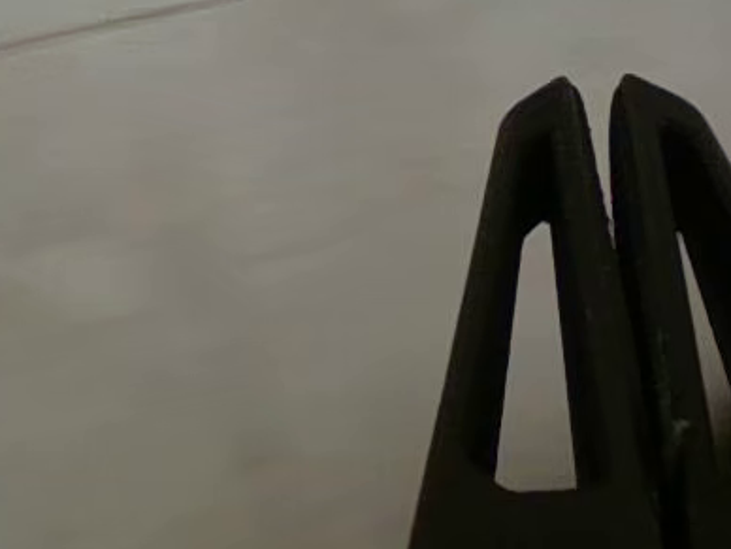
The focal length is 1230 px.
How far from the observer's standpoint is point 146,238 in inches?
17.56

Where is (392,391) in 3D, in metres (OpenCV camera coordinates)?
(0.011, 0.044, 0.487)

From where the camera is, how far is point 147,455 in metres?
0.480

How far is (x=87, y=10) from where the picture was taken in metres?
0.412

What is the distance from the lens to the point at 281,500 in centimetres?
49.7

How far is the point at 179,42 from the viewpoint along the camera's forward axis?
42.1cm

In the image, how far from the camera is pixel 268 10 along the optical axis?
0.420 metres

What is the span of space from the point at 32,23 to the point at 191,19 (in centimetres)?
5.1

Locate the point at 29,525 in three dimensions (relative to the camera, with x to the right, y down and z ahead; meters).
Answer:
(-0.124, 0.092, 0.484)

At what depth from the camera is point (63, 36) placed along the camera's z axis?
41.5cm

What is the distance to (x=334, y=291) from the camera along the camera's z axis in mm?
466

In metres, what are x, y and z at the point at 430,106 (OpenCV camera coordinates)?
(0.024, -0.061, 0.443)

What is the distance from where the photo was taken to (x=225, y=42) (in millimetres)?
423
